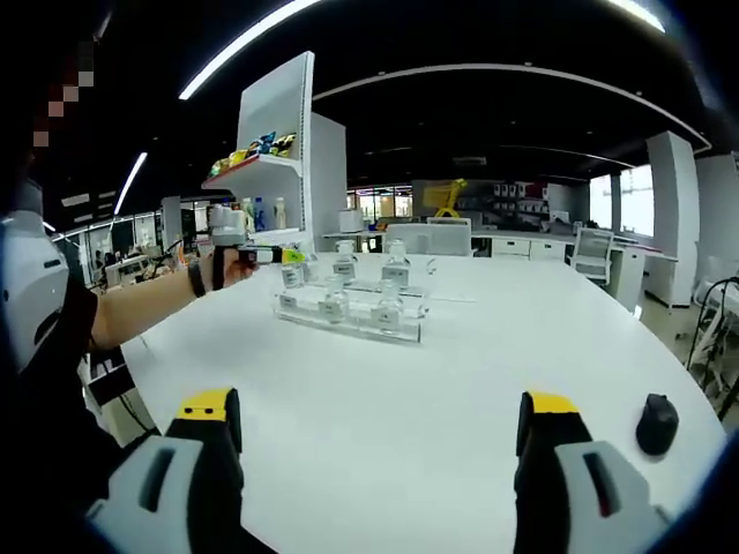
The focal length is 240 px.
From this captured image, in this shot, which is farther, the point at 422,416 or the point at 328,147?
the point at 328,147

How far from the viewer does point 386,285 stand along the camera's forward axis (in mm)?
426

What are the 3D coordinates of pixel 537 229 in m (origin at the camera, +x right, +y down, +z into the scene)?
(3.384, -1.040, 4.351)

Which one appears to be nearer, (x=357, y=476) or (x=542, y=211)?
(x=357, y=476)

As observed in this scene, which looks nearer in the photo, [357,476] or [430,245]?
[357,476]

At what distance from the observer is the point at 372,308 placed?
1.363 ft

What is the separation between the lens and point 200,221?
5.26 metres

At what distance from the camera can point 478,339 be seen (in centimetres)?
38.6

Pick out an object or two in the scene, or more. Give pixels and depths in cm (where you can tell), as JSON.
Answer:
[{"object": "mouse", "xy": [656, 424]}, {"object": "white table", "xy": [462, 381], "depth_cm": 28.7}]

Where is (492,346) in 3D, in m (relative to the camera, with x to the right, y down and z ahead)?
(0.186, 0.114, 0.359)

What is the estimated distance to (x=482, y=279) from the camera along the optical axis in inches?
29.18

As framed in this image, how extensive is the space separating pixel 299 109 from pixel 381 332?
135.5 centimetres

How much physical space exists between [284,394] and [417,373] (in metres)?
0.18

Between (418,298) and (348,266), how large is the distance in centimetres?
15.5

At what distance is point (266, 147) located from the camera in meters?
1.01

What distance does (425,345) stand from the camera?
384mm

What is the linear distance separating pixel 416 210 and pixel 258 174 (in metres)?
4.45

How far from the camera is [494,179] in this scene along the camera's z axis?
459.1cm
